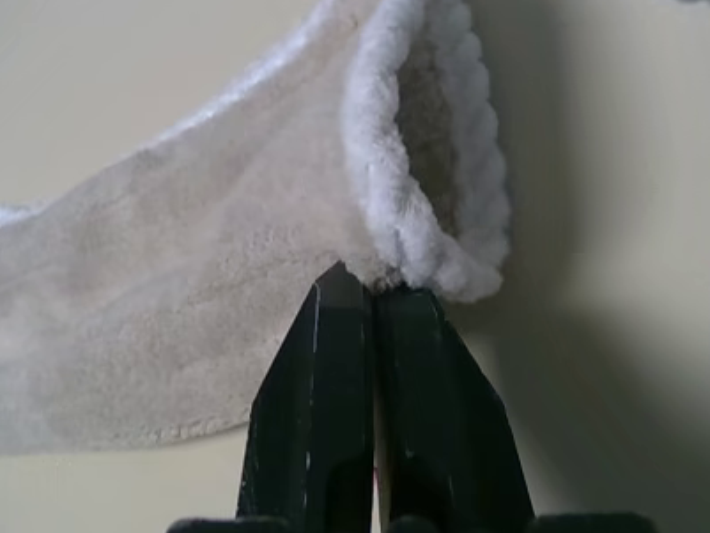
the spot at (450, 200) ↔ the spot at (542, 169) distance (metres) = 0.023
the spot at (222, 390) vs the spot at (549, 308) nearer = spot at (549, 308)
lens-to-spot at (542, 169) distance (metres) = 0.144
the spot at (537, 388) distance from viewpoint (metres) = 0.132
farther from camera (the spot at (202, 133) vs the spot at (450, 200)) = spot at (202, 133)
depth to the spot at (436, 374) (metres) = 0.094
